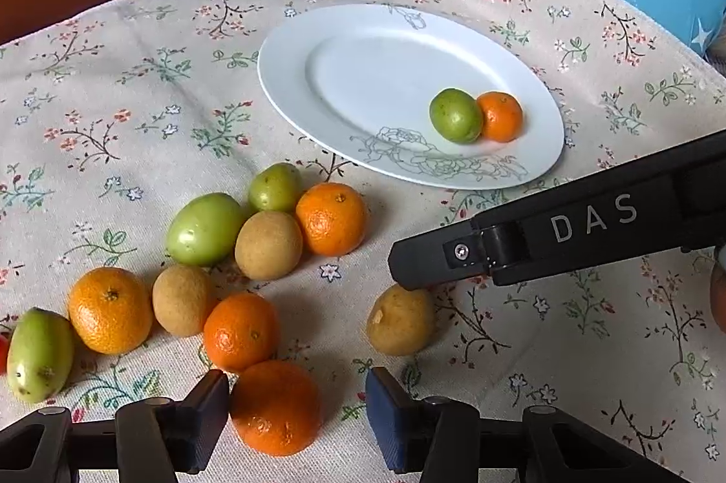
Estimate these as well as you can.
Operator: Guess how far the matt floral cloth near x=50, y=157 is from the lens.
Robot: Approximately 9.5 in.
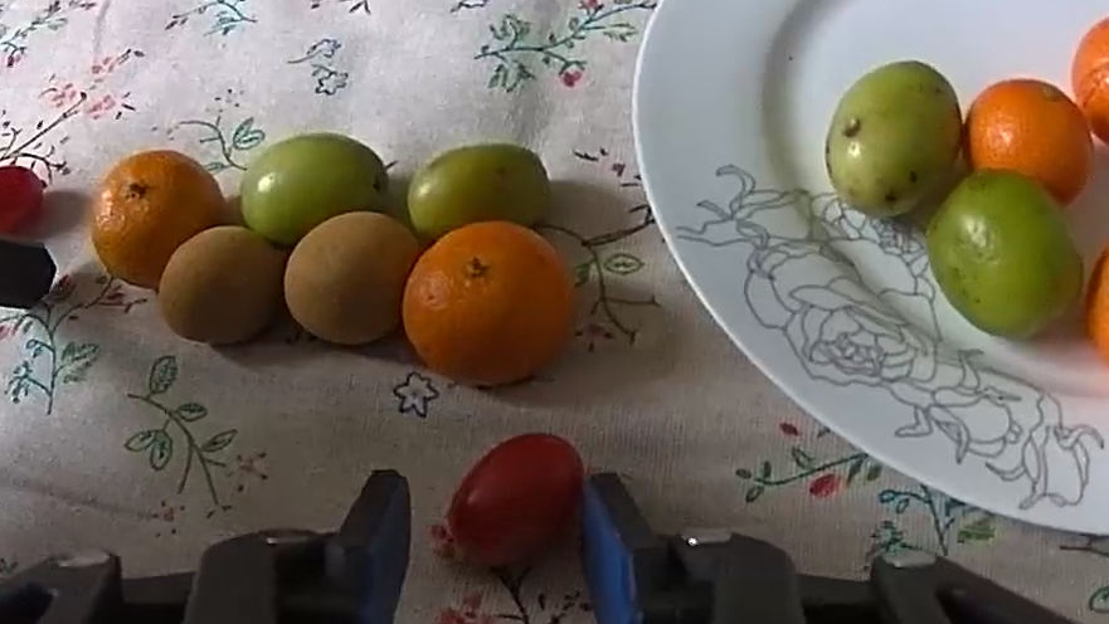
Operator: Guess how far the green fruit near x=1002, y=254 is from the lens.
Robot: Approximately 6.1 in.
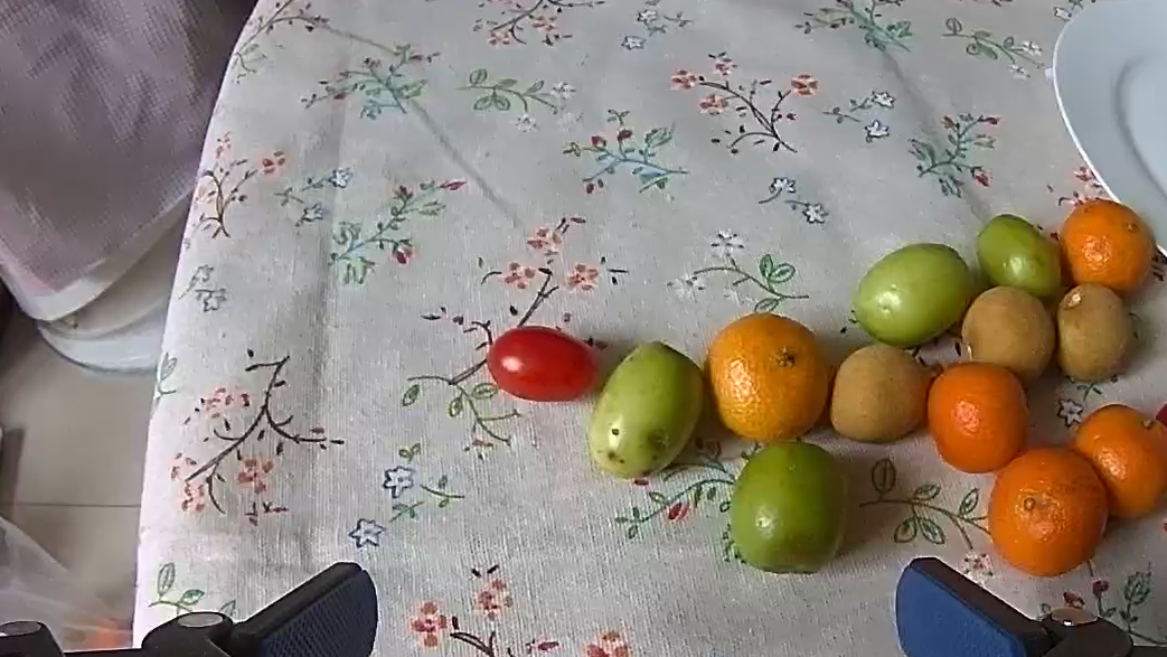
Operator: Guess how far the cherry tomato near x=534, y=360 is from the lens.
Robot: Approximately 8.9 in.
